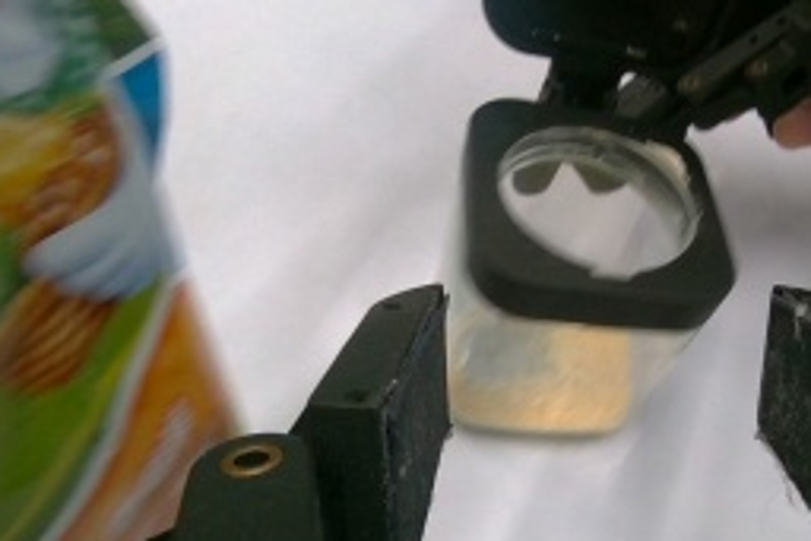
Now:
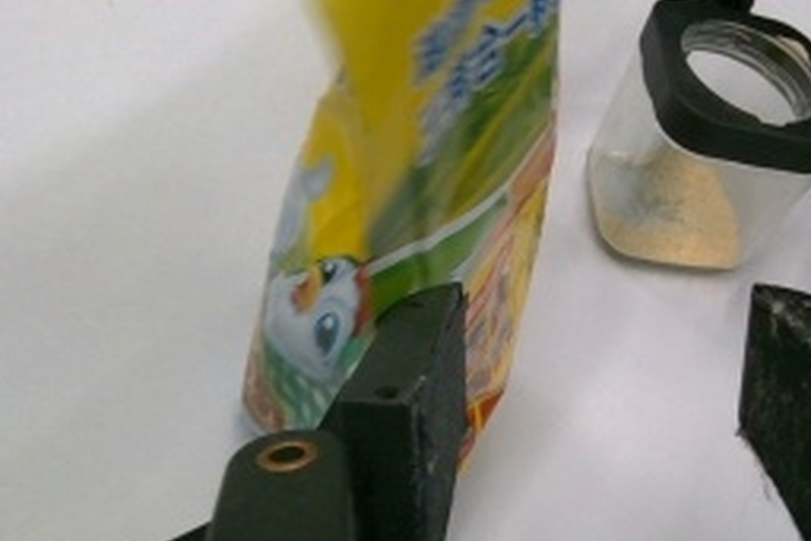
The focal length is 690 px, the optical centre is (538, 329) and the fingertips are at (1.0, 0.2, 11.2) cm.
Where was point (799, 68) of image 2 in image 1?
[672, 184]
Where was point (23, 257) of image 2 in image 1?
out of view
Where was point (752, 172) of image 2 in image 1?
[610, 328]
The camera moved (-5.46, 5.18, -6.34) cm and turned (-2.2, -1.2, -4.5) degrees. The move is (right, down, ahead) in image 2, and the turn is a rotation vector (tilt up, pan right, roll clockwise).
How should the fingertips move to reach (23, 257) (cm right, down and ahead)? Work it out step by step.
In image 1: out of view, so can't triangulate
Depth by eye: about 22.3 cm
Right of the camera: about -16.8 cm
Down from the camera: about -2.4 cm
Offset = (right, down, depth) - fingertips = (-16.8, -2.4, 22.3) - (1.0, 0.2, 11.2) = (-17.8, -2.6, 11.1) cm
If I closed now, would that point be between the fingertips? no
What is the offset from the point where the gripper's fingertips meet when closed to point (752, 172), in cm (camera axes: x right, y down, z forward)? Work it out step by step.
In image 1: (610, 328)
Lens distortion: small
With the camera's turn undone = (610, 328) rotated by (2.2, 1.2, 4.5) degrees = (626, 308)
Parallax in y = 308 - 172 = 136 px
Pixels from centre = 308 - 329 = -21 px
Depth = (focal length * move down - pixels from centre * move ahead) / parallax = (690 * 5.18 - (-21) * (-6.34)) / 136 = (3574.2 - 133.14) / 136 = 3441.06 / 136 = 25.3 cm
Right of the camera = (x - centre x) * depth / focal length = (752 - 538) * 25.3 / 690 = 7.8 cm
Down from the camera = (y - centre y) * depth / focal length = (172 - 329) * 25.3 / 690 = -5.8 cm
Offset = (right, down, depth) - fingertips = (7.8, -5.8, 25.3) - (1.0, 0.2, 11.2) = (6.8, -6.0, 14.1) cm
If I closed now, would that point be between the fingertips? no
